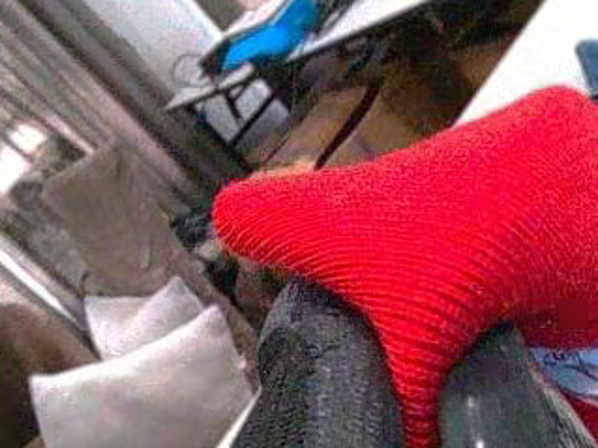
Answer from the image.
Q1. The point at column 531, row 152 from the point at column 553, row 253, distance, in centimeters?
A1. 1.4

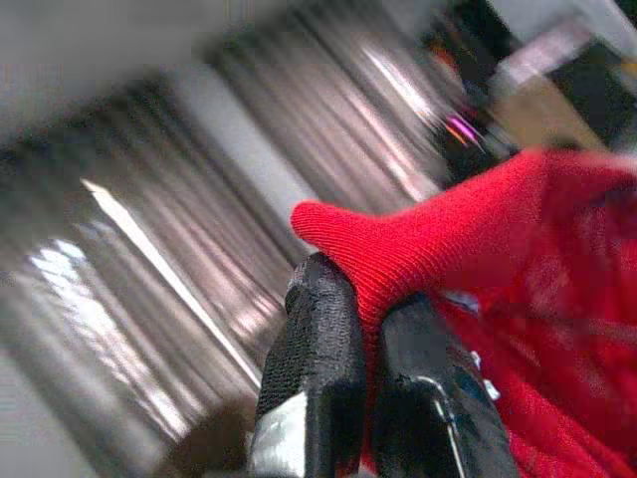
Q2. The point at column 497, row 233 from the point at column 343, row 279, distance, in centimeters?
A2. 3.8

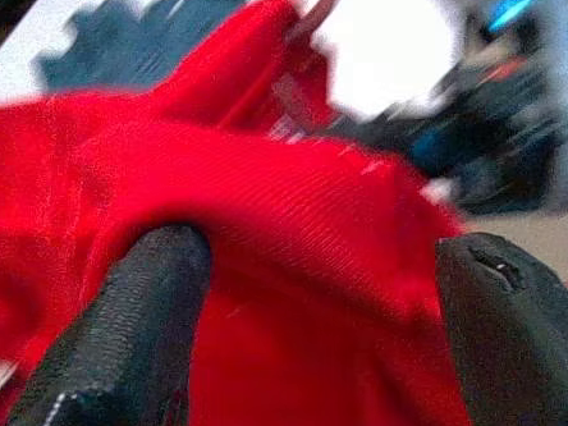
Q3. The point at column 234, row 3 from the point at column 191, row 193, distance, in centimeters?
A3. 52.8

